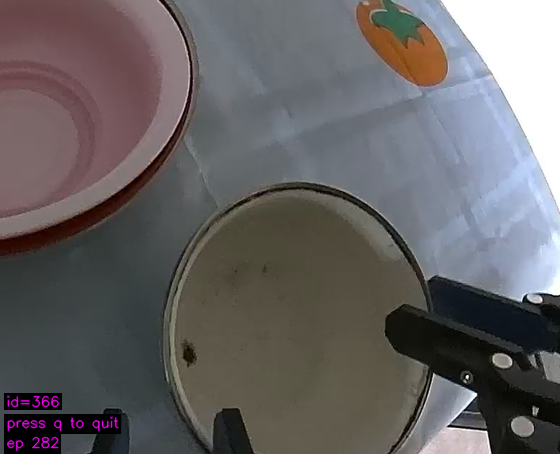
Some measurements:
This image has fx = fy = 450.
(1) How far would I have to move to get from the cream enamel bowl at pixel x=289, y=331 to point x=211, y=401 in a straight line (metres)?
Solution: 0.046
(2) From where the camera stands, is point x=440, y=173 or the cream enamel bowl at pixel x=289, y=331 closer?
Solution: cream enamel bowl at pixel x=289, y=331
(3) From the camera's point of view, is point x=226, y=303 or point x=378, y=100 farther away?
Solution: point x=378, y=100
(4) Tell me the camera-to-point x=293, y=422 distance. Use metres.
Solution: 0.174
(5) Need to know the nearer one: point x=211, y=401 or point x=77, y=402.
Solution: point x=77, y=402
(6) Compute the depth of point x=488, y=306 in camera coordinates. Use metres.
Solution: 0.159
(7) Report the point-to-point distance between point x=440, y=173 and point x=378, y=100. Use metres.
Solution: 0.058
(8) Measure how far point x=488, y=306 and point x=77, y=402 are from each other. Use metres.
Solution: 0.163
